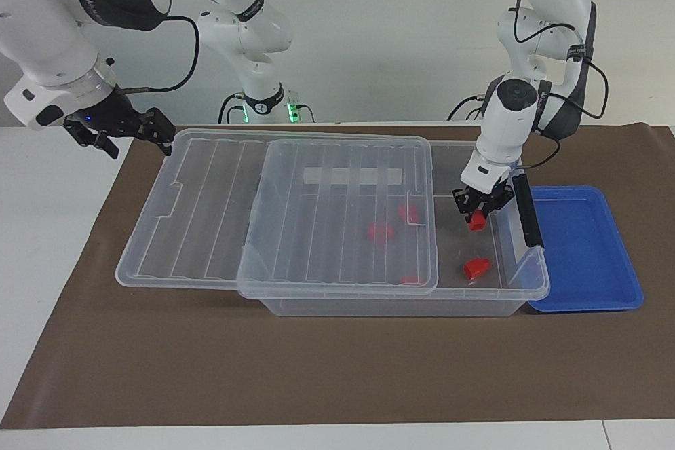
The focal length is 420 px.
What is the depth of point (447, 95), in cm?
195.4
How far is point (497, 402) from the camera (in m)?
0.808
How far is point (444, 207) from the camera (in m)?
1.077
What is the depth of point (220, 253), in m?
0.779
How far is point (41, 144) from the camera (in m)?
1.172
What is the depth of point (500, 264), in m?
0.981
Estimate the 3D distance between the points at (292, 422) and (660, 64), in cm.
203.2
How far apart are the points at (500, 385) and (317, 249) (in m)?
0.451
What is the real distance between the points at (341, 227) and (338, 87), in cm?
123.1
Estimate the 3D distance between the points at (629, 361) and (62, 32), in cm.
108.8
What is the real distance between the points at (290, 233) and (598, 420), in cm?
68.7
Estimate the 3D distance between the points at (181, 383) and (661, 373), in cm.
96.3
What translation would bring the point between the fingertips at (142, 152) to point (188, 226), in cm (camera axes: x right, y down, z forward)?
4.6, 13.5, 7.5
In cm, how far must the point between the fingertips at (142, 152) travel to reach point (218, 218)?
17.9
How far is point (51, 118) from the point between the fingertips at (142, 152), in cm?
19.2
